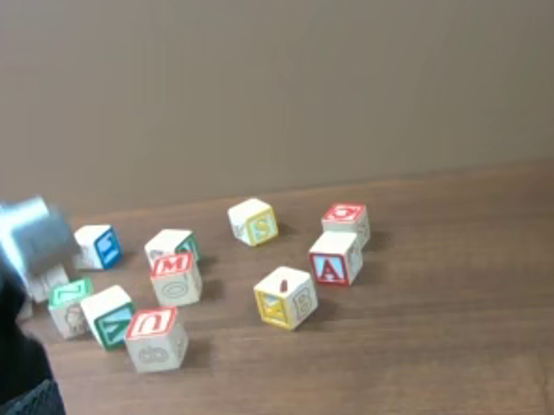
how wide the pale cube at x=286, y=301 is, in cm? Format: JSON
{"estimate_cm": 4.6}
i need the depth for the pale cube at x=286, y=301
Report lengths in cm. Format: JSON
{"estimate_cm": 41.4}
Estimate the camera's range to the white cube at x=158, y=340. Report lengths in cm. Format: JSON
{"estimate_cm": 39.5}
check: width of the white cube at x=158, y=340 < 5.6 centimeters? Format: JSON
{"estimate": true}
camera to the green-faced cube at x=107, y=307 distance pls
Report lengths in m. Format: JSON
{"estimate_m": 0.432}
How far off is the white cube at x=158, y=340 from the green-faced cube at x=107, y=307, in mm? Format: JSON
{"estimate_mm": 62}
